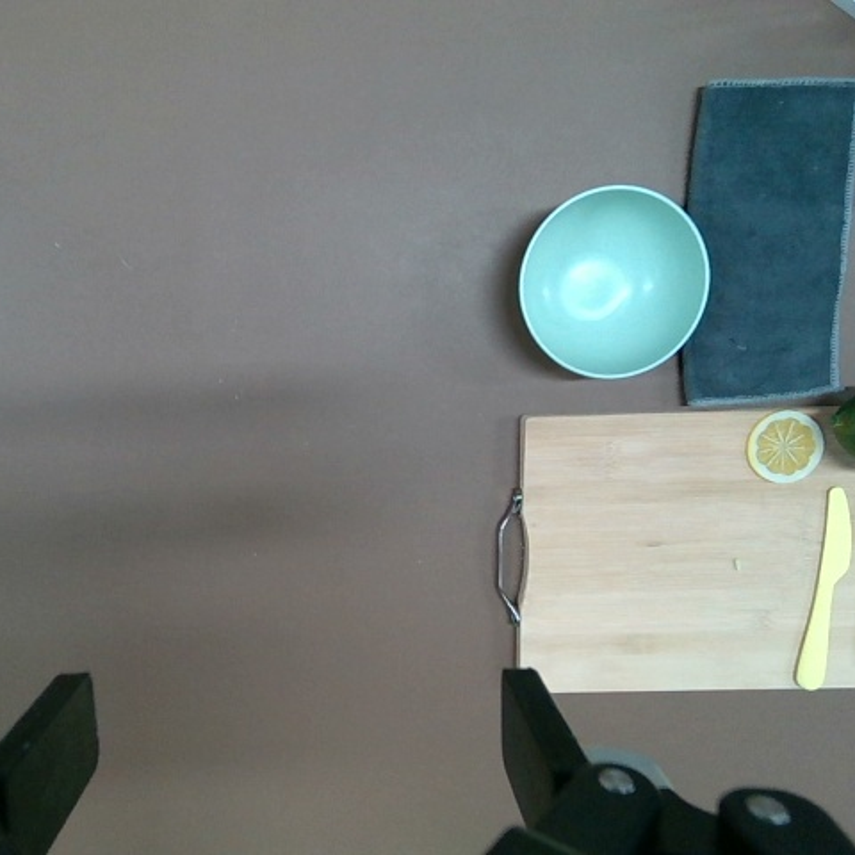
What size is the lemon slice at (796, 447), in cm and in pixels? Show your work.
Actual span ~ 6.0 cm
Endpoints: (747, 447), (823, 447)
Span in pixels = 823 - 747 = 76 px
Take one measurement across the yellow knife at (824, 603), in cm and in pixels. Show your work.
Actual span ~ 16.6 cm
Endpoints: (809, 688), (845, 493)
Span in pixels = sqrt((845 - 809)**2 + (688 - 493)**2) = 198 px
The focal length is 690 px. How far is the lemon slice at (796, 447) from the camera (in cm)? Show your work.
Depth = focal length * actual span / span in pixels = 690 * 6.0 / 76 = 54.5 cm
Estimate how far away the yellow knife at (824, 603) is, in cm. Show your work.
Depth = focal length * actual span / span in pixels = 690 * 16.6 / 198 = 57.8 cm
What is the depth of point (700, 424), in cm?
53.8
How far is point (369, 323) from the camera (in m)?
0.54
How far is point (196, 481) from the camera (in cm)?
56.5
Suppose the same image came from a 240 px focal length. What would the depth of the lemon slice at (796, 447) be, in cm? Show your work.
Depth = focal length * actual span / span in pixels = 240 * 6.0 / 76 = 18.9 cm
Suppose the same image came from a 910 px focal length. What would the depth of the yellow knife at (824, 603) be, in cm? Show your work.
Depth = focal length * actual span / span in pixels = 910 * 16.6 / 198 = 76.3 cm
